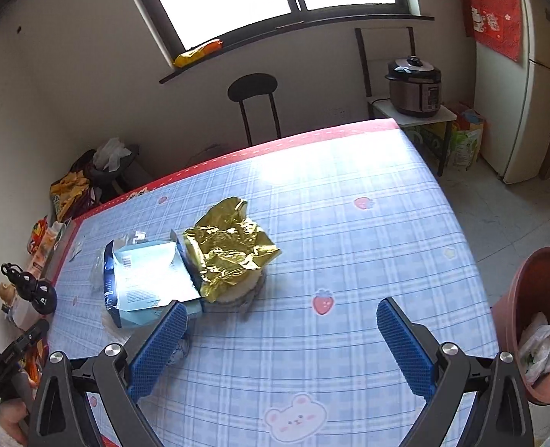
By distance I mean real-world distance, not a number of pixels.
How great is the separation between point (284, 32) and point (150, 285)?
1.195 m

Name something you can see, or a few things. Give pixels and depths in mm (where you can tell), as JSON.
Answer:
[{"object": "terracotta bin", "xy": [542, 296]}, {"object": "blue envelope", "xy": [147, 277], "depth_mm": 295}, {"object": "gold foil wrapper", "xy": [229, 248], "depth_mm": 327}, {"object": "white plastic bag", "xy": [540, 347]}]

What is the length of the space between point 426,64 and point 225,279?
3.949 ft

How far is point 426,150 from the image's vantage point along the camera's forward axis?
1.268m

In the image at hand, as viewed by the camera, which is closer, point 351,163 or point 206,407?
point 206,407

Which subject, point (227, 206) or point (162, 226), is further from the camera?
point (162, 226)

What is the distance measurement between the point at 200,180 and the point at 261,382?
0.429 m

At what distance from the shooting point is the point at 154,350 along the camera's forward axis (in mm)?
75

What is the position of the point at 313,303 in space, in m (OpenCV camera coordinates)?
(0.045, 0.093, 0.263)

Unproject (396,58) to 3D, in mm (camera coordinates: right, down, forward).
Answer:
(678, -950, 958)

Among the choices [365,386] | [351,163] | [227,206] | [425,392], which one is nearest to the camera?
[425,392]

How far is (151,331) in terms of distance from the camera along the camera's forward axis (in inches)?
3.14

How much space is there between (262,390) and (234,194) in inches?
13.16

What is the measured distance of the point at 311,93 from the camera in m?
1.146

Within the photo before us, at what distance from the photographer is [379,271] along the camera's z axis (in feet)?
0.845

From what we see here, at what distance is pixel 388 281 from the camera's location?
9.71 inches

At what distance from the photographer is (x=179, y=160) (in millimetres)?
1348

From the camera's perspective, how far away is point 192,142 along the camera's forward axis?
1.276m
